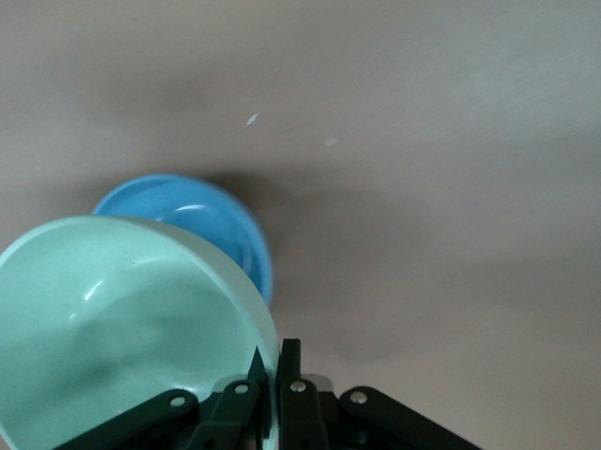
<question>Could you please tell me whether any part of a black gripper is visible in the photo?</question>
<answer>Yes, it is.</answer>
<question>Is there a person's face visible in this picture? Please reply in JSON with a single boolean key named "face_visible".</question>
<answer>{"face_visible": false}</answer>
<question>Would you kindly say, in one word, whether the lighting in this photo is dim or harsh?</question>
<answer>Dim</answer>
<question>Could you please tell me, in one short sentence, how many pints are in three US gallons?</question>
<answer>There are 24 US pints in three US gallons.</answer>
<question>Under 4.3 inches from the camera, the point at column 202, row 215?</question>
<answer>No</answer>
